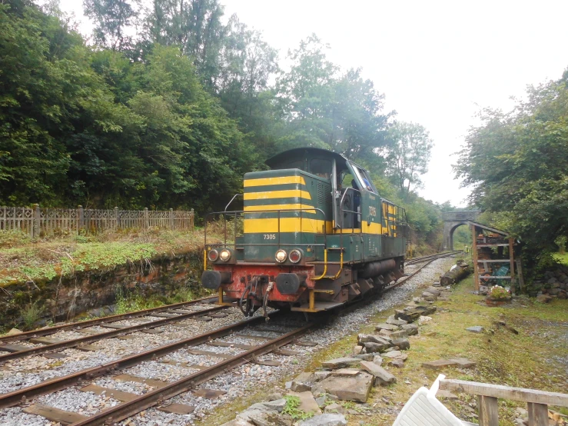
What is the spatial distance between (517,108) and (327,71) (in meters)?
16.5

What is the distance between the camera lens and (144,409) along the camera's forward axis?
12.4 ft

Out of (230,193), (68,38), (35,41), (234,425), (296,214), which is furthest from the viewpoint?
(230,193)

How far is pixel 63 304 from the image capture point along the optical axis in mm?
7984

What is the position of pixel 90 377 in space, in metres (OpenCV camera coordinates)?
(-2.39, 2.02, 4.50)

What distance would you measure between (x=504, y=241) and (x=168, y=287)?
11.1 meters

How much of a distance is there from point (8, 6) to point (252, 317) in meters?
12.1

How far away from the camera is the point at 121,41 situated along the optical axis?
23.4 metres

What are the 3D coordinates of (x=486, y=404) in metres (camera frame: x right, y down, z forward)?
(1.25, 1.18, 2.24)

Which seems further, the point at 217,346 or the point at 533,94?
the point at 533,94

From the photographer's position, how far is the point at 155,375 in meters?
4.73

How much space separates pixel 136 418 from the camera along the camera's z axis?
362 cm

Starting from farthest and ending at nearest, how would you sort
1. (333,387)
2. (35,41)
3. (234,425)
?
(35,41) > (333,387) > (234,425)

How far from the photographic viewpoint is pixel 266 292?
21.9 ft

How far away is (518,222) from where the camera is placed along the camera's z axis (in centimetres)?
994

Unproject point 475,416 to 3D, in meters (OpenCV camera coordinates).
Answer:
(1.83, 1.94, 3.49)

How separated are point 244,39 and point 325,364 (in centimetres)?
2775

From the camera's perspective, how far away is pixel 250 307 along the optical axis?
23.3ft

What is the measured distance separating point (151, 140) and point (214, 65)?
1177 centimetres

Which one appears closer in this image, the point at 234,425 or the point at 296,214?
the point at 234,425

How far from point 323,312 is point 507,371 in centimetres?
388

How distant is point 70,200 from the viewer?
13195mm

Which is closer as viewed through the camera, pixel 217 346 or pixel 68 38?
pixel 217 346
